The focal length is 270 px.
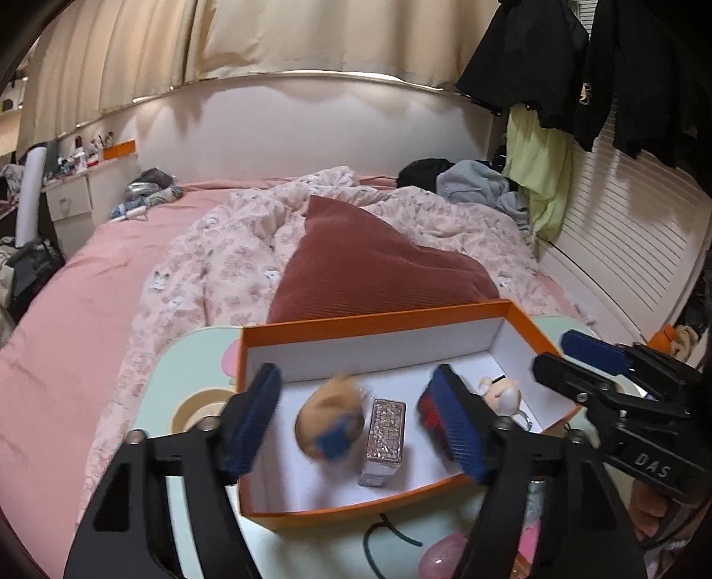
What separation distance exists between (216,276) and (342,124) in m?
0.970

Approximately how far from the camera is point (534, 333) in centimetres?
20.6

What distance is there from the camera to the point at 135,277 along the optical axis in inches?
22.42

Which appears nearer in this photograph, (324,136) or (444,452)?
(444,452)

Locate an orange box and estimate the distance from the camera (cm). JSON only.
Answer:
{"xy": [373, 319], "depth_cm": 20.4}

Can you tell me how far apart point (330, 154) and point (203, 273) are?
0.890 meters

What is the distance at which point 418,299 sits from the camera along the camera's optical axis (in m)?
0.302

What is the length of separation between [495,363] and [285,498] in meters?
0.234

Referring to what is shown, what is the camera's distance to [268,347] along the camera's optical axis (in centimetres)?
19.2

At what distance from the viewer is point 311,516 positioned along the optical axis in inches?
3.71

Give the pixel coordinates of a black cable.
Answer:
[401, 534]

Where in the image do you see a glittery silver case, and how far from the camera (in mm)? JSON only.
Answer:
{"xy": [385, 434], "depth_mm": 134}

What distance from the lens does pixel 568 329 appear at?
1.031 ft

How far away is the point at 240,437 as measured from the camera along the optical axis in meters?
0.070

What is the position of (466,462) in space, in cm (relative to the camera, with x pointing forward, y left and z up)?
(6.9, -3.5, -5.1)

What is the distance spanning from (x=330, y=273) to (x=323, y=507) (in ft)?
0.809

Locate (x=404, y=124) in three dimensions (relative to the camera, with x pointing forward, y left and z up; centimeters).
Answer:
(108.3, -23.7, 81.7)

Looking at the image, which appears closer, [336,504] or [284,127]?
[336,504]

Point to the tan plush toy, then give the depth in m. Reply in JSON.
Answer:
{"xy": [327, 420], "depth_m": 0.127}

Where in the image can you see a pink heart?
[438,556]

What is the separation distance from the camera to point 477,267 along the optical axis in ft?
1.399

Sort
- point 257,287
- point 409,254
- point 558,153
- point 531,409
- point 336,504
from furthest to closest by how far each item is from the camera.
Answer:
point 558,153 > point 257,287 > point 409,254 > point 531,409 > point 336,504
